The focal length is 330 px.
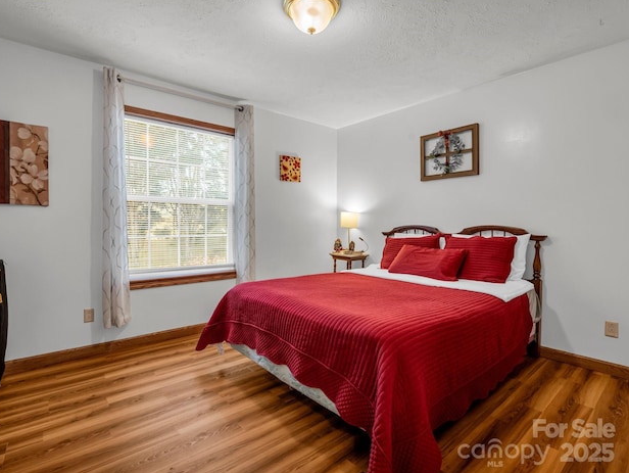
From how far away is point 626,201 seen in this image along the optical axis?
2435 mm

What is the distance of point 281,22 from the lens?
2.22 metres

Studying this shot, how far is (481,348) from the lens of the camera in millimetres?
1878

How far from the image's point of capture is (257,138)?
3.87 metres

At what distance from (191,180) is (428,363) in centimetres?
286

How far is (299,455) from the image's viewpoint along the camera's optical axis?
1613mm

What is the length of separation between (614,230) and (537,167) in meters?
0.73

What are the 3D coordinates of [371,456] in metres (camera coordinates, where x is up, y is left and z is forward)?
(-0.85, -0.22, 1.30)

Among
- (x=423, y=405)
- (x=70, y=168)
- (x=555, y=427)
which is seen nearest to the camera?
(x=423, y=405)

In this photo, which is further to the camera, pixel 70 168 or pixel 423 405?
pixel 70 168

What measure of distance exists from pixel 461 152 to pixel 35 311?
397 centimetres

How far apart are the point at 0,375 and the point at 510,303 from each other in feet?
11.5

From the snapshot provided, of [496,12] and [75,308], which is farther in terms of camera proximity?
[75,308]

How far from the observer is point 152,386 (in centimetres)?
229

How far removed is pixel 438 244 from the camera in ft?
11.0

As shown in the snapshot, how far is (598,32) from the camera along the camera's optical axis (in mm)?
2325

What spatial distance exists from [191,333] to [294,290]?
1601 millimetres

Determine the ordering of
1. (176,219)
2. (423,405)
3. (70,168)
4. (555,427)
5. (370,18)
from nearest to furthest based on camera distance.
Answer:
(423,405), (555,427), (370,18), (70,168), (176,219)

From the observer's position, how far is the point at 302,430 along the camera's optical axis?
5.92 feet

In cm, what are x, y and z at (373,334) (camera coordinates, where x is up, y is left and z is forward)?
(-45, -27, 153)

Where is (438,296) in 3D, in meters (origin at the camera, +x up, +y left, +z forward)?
(-0.40, -0.82, 2.22)

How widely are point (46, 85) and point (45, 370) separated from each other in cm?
221

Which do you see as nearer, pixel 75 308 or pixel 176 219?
pixel 75 308
